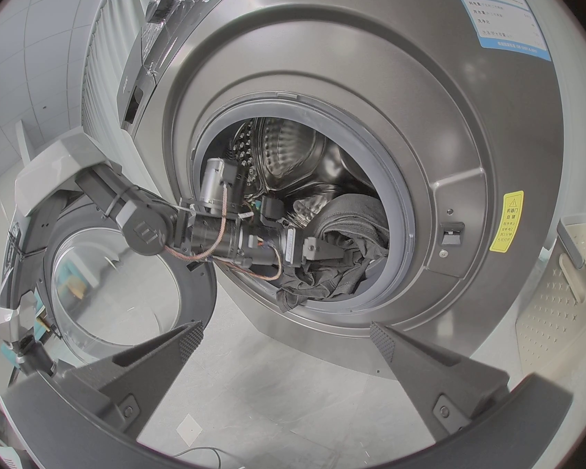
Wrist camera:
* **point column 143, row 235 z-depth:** 14.3cm
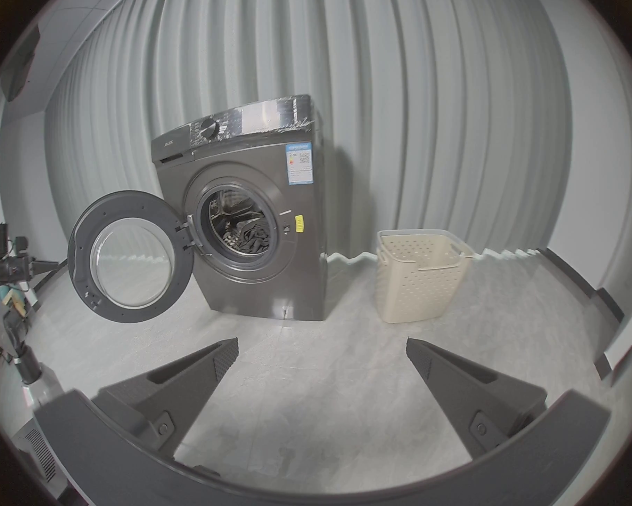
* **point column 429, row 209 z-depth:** 100.3cm
